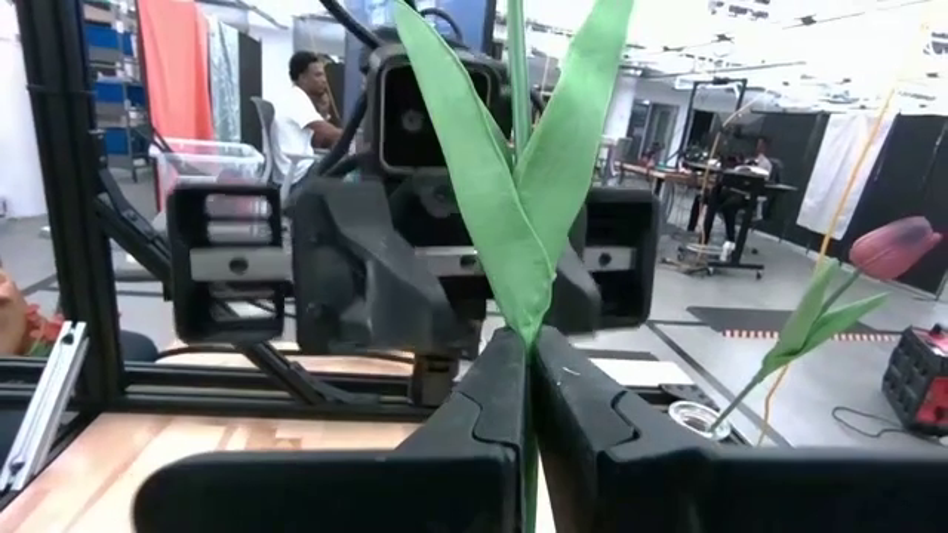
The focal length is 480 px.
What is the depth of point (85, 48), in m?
0.42
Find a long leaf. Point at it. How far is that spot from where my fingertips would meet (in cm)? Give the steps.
Where the fingertips would meet: pixel (527, 351), depth: about 10.9 cm
Long leaf: pixel (511, 252), depth: about 11.0 cm
Ahead = object depth - fingertip depth = 11.0 - 10.9 = 0.1 cm
Right of the fingertips: about -0.3 cm
Down from the fingertips: about -2.2 cm
Distance = sqrt(ahead^2 + right^2 + down^2) = sqrt(0.1^2 + (-0.3)^2 + (-2.2)^2) = 2.2 cm
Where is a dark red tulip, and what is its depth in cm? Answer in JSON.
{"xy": [890, 249], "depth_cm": 31.3}
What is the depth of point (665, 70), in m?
5.06
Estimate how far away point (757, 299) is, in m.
4.22
